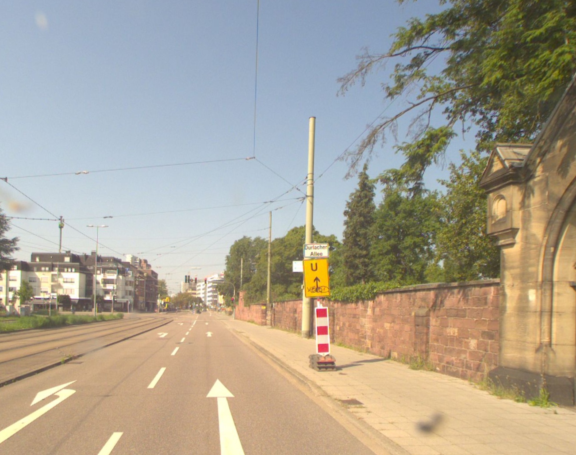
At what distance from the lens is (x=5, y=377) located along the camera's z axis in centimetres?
782

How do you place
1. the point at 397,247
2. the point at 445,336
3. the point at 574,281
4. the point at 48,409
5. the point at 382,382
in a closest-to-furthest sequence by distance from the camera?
the point at 48,409 → the point at 574,281 → the point at 382,382 → the point at 445,336 → the point at 397,247

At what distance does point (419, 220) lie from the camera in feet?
186

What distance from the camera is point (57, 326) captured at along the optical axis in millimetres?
28173

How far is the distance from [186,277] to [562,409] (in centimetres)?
5626

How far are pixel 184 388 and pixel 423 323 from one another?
5.87 metres

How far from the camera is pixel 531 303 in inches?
291

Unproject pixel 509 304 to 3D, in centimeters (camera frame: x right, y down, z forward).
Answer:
(359, 133, 788)

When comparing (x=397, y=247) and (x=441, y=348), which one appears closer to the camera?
(x=441, y=348)

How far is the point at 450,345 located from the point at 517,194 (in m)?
3.34

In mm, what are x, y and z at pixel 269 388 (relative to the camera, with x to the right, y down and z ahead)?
(-343, 2953, 7776)

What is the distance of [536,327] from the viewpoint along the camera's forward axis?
7.26 meters

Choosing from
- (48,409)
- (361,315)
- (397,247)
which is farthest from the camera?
(397,247)

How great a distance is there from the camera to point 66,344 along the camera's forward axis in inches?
652

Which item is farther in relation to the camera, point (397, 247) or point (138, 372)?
point (397, 247)

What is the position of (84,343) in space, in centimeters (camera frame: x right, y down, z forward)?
(-875, 482, 1677)

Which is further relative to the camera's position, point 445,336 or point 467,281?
point 445,336

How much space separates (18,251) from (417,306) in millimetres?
64875

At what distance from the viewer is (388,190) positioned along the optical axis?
28.9 ft

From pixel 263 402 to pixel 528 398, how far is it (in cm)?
392

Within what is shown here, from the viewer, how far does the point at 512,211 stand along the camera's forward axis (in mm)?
7949

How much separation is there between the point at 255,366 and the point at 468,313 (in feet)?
16.2

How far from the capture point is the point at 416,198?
29.5 feet
